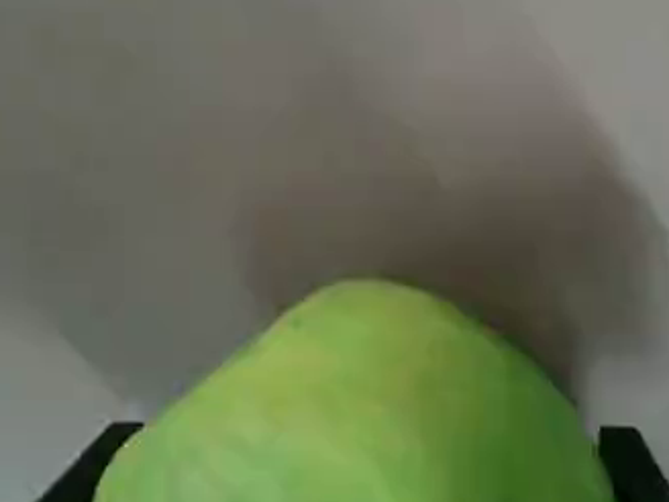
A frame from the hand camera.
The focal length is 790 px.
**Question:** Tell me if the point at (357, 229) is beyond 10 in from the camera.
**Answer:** No

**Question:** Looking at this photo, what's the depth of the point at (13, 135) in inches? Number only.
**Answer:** 6.5

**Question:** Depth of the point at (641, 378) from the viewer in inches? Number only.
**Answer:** 6.2

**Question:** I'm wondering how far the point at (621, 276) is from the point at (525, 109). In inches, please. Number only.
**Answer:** 1.5

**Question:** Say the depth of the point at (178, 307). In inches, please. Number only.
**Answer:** 6.8

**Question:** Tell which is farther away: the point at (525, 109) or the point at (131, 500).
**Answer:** point at (525, 109)

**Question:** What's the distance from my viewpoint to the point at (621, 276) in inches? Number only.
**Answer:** 5.9

